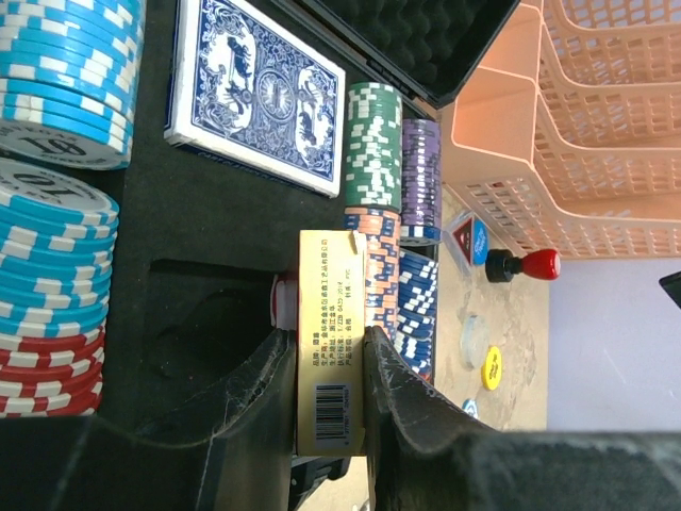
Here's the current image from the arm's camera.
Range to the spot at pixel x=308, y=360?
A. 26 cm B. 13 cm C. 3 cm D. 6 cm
B
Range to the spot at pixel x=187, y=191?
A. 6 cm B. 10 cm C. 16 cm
C
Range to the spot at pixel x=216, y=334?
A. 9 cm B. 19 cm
B
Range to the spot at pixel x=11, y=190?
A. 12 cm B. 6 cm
A
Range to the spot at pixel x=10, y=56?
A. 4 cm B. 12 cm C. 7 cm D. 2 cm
B
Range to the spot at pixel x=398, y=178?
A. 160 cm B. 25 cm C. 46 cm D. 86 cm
B
